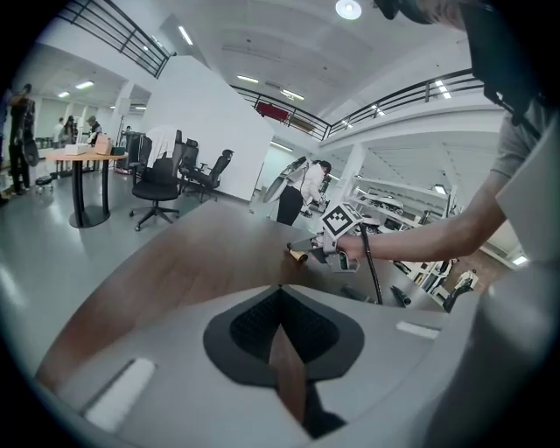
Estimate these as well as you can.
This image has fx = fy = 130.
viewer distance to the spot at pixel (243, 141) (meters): 2.89
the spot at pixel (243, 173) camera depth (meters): 3.19
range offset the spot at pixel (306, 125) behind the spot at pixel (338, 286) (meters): 4.12
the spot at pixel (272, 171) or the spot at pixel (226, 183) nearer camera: spot at pixel (226, 183)
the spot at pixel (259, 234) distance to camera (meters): 0.43
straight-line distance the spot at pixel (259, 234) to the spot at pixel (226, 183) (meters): 3.21
